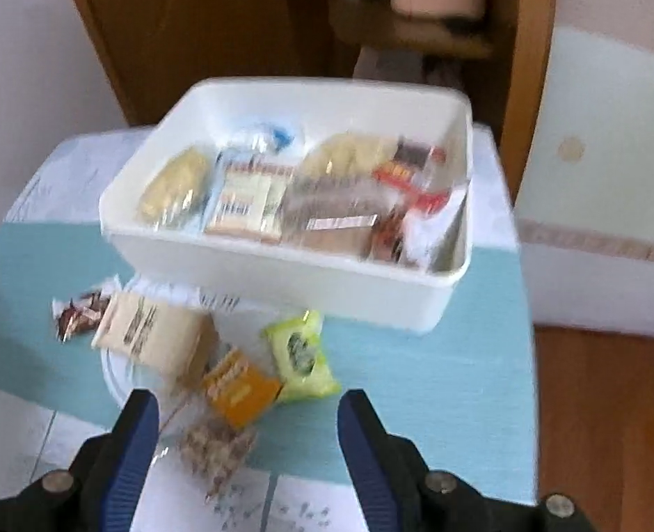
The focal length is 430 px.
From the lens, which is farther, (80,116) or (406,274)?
(80,116)

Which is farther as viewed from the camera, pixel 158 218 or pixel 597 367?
pixel 597 367

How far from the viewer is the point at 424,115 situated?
432mm

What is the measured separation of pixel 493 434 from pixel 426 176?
0.857 feet

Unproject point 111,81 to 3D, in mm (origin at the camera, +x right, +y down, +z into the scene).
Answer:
(-774, -711, 1343)

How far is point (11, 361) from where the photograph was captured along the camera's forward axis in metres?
0.340

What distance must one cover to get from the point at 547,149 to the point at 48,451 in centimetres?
81.7

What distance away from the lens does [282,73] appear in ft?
4.269

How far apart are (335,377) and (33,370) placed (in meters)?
0.291

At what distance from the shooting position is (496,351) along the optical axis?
1.064 ft

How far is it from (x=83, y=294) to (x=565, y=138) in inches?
29.45

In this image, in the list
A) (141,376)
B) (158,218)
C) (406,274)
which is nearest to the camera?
(406,274)

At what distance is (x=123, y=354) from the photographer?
1.056 ft

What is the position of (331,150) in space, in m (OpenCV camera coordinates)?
(0.007, -0.114, 0.414)

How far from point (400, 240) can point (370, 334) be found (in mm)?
85

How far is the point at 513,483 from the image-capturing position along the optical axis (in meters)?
0.258

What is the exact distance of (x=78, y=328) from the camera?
0.346 metres

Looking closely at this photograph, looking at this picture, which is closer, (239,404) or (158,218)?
(239,404)

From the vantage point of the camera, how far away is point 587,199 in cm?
71.7

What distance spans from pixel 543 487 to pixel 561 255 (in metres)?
0.530

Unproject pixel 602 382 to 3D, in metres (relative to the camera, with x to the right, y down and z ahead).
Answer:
(0.768, 0.294, 0.955)

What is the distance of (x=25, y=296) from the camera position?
1.287 ft

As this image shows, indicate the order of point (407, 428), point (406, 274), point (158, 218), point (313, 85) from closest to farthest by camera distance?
1. point (406, 274)
2. point (407, 428)
3. point (158, 218)
4. point (313, 85)
